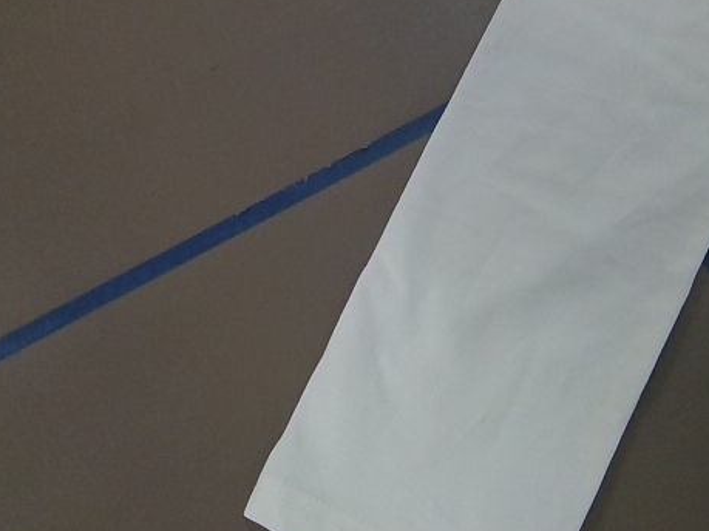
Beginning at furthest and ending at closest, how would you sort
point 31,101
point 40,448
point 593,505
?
point 31,101
point 40,448
point 593,505

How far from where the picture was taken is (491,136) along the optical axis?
32.9 centimetres

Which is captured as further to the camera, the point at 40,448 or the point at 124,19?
the point at 124,19

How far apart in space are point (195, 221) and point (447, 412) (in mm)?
141

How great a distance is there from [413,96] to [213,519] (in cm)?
20.6

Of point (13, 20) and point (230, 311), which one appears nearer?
point (230, 311)

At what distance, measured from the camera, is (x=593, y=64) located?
13.28 inches

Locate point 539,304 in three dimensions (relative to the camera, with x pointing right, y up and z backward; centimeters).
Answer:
(7.8, -1.7, -30.0)

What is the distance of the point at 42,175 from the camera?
0.343 metres

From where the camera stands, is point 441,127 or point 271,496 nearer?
point 271,496

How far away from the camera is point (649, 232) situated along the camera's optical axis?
0.306 m

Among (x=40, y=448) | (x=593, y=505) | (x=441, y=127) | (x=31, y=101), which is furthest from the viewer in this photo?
(x=31, y=101)

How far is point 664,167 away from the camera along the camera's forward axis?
316mm

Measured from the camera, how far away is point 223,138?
1.119 ft

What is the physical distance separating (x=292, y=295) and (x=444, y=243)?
2.75 inches

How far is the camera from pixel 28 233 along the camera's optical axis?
33.3 centimetres

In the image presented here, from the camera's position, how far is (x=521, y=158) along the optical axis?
0.324 m

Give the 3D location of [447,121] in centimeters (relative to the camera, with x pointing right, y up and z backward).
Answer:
(4.3, 6.7, -33.4)

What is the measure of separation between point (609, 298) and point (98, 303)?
0.220 meters

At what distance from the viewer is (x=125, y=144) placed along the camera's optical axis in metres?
0.344

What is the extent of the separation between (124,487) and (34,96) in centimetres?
19.4

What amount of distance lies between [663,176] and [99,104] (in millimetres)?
264

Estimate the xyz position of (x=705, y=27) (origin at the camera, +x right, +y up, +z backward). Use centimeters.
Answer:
(16.5, 11.2, -33.8)
